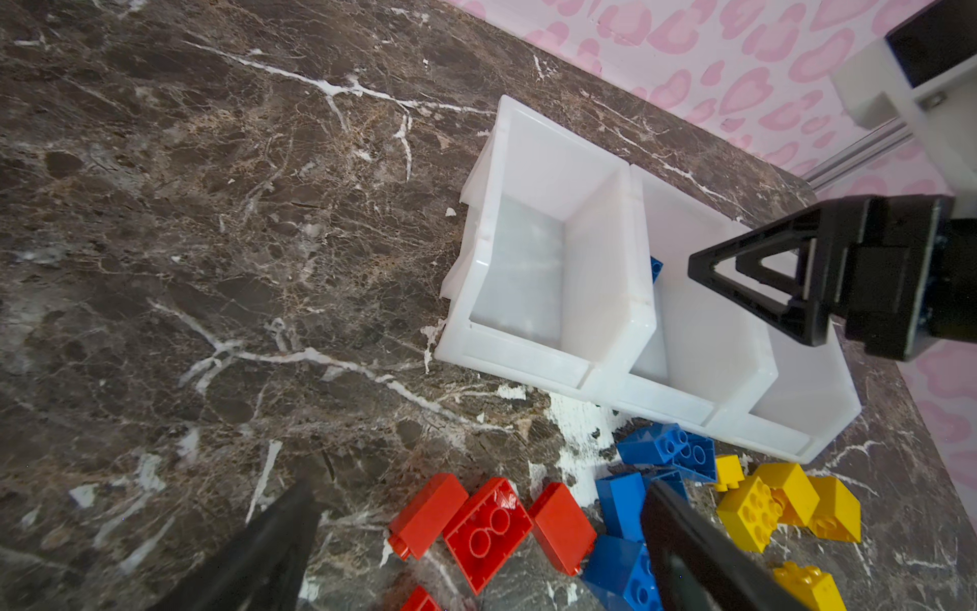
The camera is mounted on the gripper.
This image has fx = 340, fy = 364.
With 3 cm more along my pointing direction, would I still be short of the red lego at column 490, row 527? yes
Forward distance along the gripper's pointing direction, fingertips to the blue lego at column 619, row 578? 0.054 m
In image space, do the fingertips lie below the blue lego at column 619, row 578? no
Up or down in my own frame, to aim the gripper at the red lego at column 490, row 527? down
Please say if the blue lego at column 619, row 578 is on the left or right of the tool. right
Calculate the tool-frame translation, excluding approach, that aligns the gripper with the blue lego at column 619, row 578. right by 0.088 m; down by 0.144 m
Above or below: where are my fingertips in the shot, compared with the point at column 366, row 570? above
